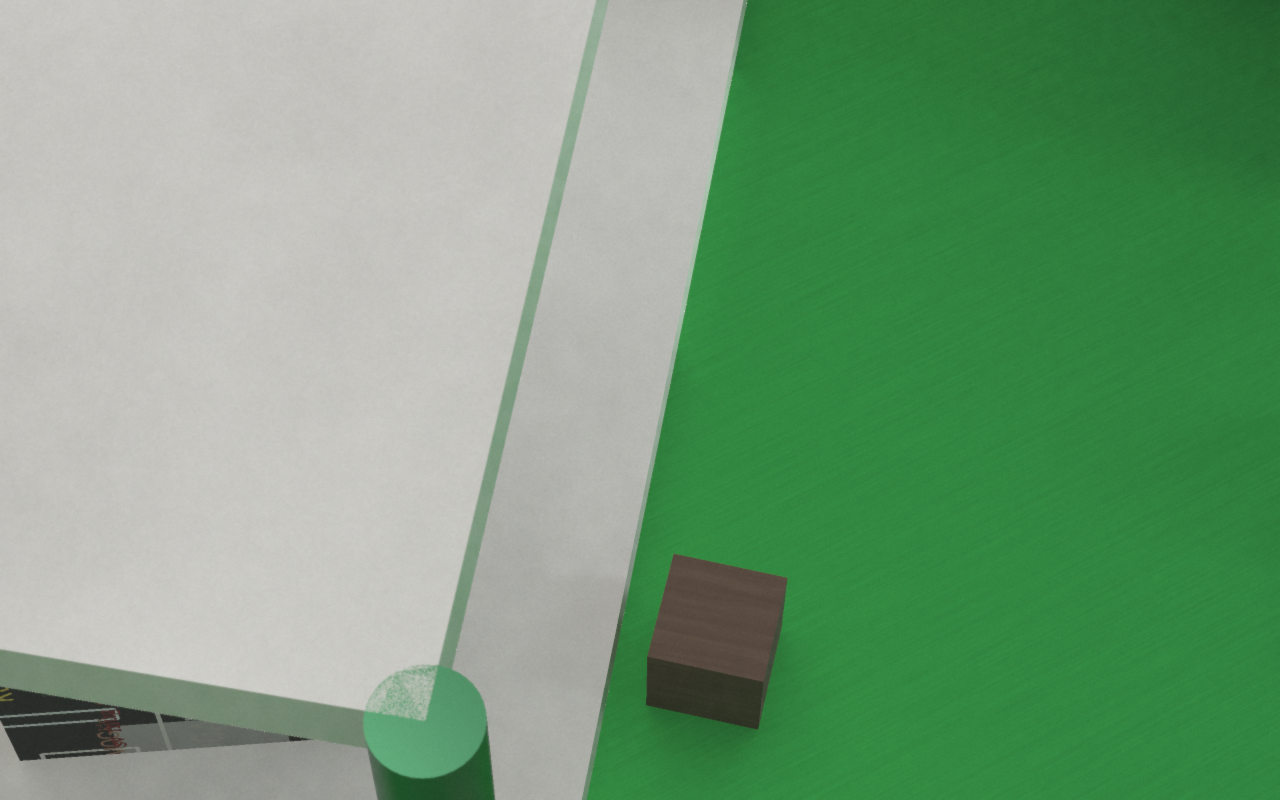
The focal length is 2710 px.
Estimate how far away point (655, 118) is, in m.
0.731
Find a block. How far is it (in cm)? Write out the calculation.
Position in the image: (715, 641)
Edge pixels: (698, 716), (731, 566)
Apparent size = sqrt((731 - 698)^2 + (716 - 566)^2) = 154 px
Physical size ≈ 3.8 cm
Depth = focal length * physical size / apparent size = 2710 * 3.8 / 154 = 66.9 cm
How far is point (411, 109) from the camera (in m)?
0.410
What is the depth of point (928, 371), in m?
0.706
